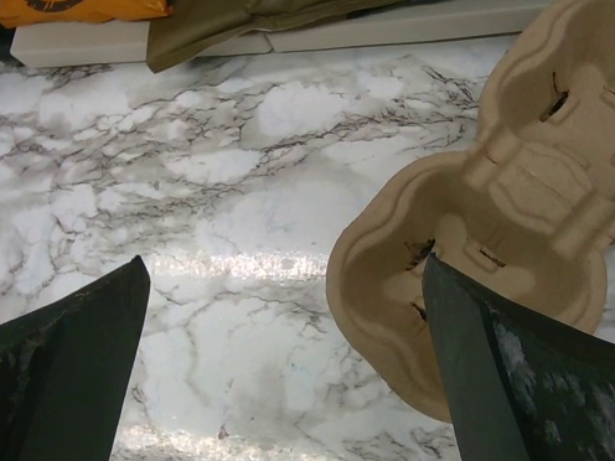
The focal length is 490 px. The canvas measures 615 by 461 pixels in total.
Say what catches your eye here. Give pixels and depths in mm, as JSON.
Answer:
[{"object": "brown cardboard cup carrier", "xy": [511, 195], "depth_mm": 213}]

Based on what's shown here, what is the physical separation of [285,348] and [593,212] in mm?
197

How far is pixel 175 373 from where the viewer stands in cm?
33.8

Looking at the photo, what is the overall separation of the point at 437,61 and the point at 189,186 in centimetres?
19.9

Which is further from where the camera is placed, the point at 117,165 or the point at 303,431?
the point at 117,165

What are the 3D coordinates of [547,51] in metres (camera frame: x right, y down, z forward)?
(0.112, -0.084, 0.223)

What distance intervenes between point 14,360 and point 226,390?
10.19 inches

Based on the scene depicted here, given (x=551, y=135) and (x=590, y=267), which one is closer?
(x=590, y=267)

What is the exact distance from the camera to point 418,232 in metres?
0.243

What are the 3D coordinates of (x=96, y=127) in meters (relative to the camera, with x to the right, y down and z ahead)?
(-0.175, -0.086, 0.397)

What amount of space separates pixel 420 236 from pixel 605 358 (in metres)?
0.173

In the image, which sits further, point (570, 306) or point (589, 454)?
point (570, 306)

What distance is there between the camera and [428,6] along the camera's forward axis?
11.84 inches

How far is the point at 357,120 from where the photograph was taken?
1.104 ft

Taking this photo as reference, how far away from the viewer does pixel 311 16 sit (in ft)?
1.012

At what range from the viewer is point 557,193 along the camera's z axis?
8.12 inches

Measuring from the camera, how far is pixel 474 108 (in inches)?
12.45

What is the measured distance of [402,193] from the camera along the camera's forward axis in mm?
227
